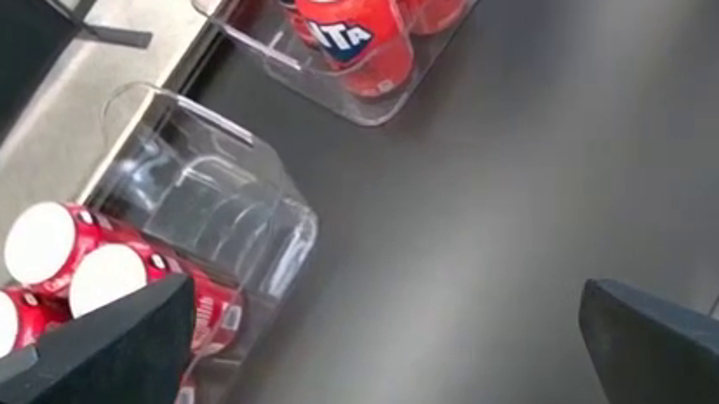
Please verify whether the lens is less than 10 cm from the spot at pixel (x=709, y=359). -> Yes.
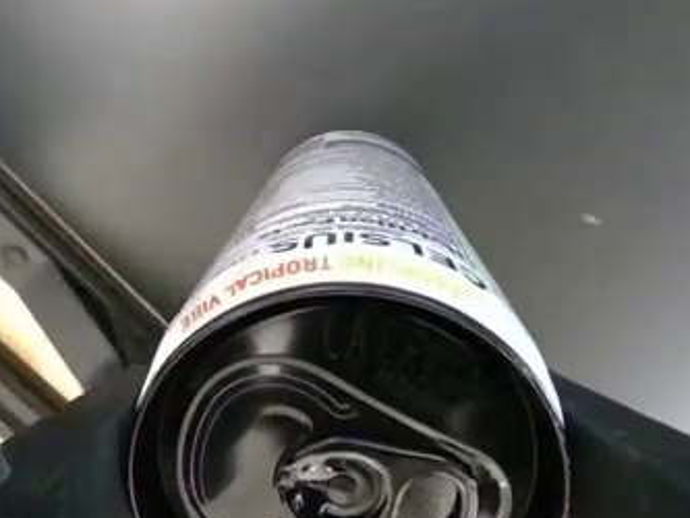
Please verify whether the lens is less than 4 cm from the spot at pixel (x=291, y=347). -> No.
